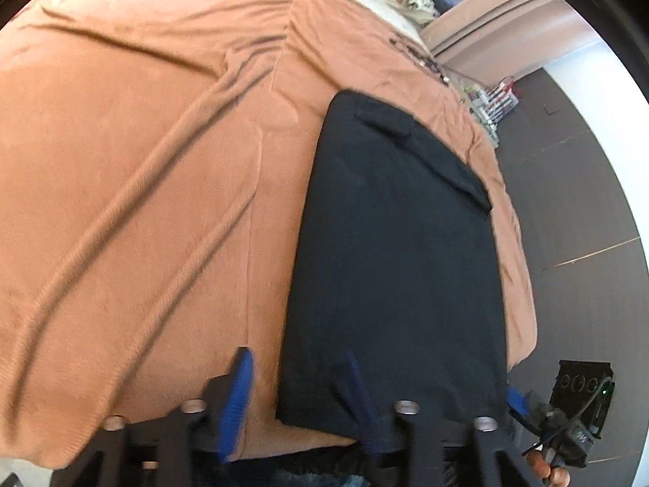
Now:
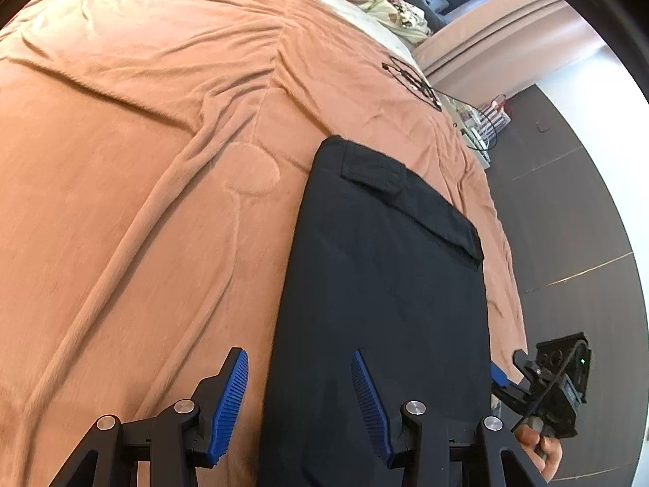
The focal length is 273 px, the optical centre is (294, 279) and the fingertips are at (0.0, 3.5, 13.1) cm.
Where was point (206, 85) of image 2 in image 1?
[227, 42]
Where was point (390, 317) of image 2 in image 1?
[406, 238]
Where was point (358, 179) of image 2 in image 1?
[371, 121]
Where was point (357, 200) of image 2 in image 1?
[370, 138]
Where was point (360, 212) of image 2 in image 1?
[373, 148]
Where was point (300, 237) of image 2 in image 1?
[319, 165]
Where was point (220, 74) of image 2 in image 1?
[239, 35]
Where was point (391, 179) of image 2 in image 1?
[401, 123]
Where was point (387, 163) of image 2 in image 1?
[397, 112]
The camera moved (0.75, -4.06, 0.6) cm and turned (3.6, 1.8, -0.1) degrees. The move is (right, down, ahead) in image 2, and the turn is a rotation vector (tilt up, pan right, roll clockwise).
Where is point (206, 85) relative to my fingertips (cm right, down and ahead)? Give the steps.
Same point in image 1: (227, 42)
Lens distortion: too large to triangulate
Depth: about 17.4 cm
Right of the camera: about -7.3 cm
Down from the camera: about -16.0 cm
Offset = (right, down, depth) - fingertips = (-7.3, -16.0, 17.4) - (0.0, 3.5, 13.1) = (-7.3, -19.5, 4.3) cm
Between the fingers? no
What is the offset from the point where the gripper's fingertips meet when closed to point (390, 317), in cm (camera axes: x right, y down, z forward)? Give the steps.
Same point in image 1: (406, 238)
Lens distortion: small
With the camera's turn undone = (406, 238) rotated by (-3.6, -1.8, 0.1) degrees = (395, 256)
Disparity in y = 256 - 317 = -61 px
Pixels from centre = 256 - 279 = -23 px
Depth = (focal length * move down - pixels from centre * move ahead) / disparity = (273 * (-4.06) - (-23) * 0.6) / (-61) = (-1108.38 - (-13.8)) / (-61) = -1094.58 / (-61) = 17.9 cm
Right of the camera: about 6.7 cm
Down from the camera: about 2.6 cm
Offset = (right, down, depth) - fingertips = (6.7, 2.6, 17.9) - (0.0, 3.5, 13.1) = (6.7, -0.9, 4.8) cm
Between the fingers? no
